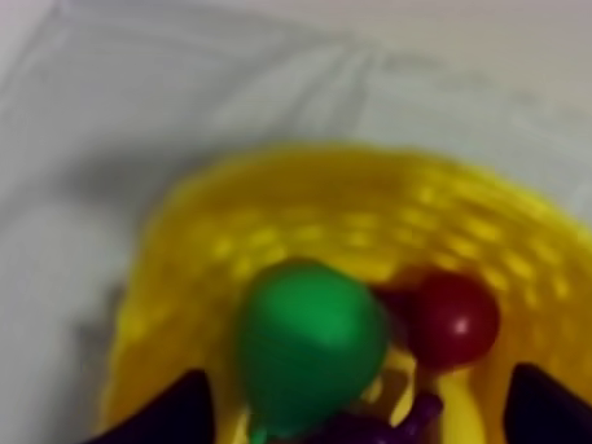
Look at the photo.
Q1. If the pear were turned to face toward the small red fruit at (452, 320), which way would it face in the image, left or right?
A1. right

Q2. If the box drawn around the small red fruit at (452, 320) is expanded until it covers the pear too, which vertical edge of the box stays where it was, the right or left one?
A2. right

